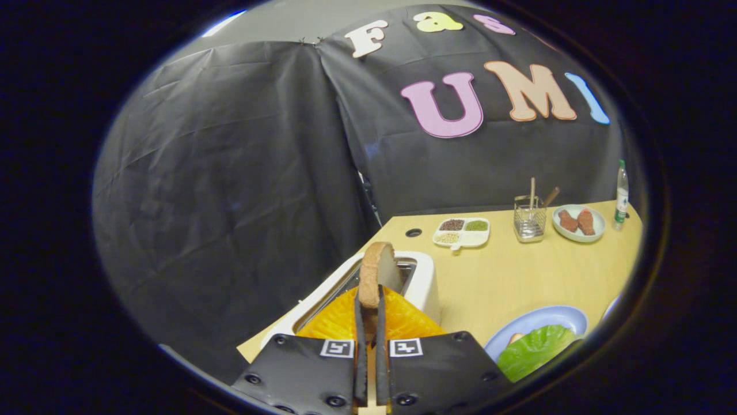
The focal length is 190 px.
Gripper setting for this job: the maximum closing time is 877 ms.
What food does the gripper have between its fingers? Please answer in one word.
Bread

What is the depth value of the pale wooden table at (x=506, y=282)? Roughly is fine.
28 cm

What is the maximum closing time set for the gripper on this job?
The maximum closing time is 877 ms.

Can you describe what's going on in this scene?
A gripper is working over a pale wooden table set with food items, with a white toaster right in front of it. Further back are a divided tray, a clear container with utensils, a plate of reddish-brown food and a bottle. Black cloth hangs behind the table, with large colourful letters on it.

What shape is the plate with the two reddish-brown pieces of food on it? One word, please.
Round

